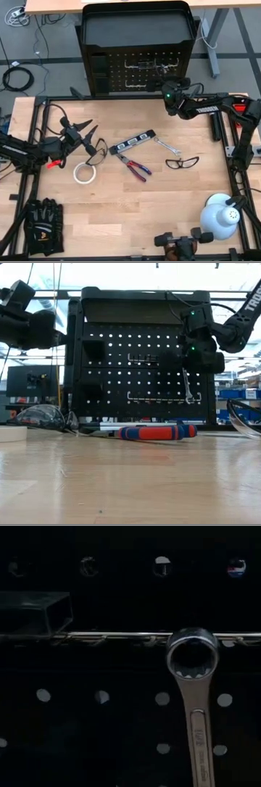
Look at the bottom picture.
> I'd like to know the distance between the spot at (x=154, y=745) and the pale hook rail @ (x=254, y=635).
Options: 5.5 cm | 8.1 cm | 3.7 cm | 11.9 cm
8.1 cm
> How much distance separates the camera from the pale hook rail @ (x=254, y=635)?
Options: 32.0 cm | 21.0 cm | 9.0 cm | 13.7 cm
9.0 cm
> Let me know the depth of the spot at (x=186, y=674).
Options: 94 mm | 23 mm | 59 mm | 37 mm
94 mm
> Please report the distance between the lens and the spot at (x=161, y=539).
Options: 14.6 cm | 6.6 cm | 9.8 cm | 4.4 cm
9.8 cm
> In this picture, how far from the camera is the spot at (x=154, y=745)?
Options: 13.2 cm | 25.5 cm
13.2 cm
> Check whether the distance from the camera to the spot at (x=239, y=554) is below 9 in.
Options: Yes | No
Yes
